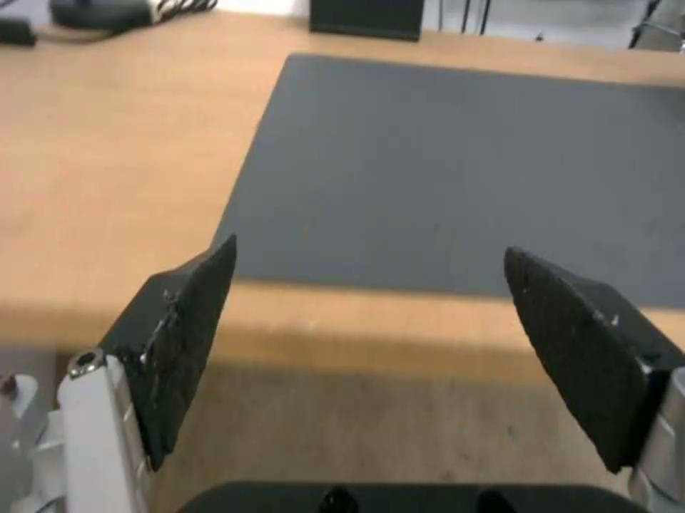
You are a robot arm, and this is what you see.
Need the closer of the mat located at (463, 164) and pixel (441, 219) to the camera. Reply in plain English. -> Of the mat located at (463, 164) and pixel (441, 219), the one in front from the camera's view is pixel (441, 219).
Estimate depth: pixel (409, 117). Reply in plain English. -> In camera coordinates, pixel (409, 117) has a depth of 15.1 inches.
Depth estimate for pixel (314, 422), please. Reply in plain English. -> Pixel (314, 422) is at a depth of 39.1 inches.
